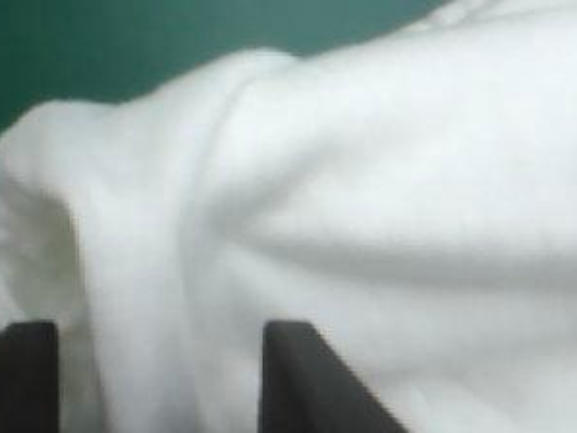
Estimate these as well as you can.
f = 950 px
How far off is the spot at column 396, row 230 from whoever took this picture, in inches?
roughly 6.3 in
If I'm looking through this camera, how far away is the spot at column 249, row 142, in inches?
roughly 6.1 in
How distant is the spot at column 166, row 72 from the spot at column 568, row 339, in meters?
roughly 0.089 m
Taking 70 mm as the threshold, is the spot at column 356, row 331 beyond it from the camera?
yes
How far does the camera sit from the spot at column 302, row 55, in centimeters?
roughly 19.4 cm
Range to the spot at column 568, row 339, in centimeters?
roughly 17.4 cm
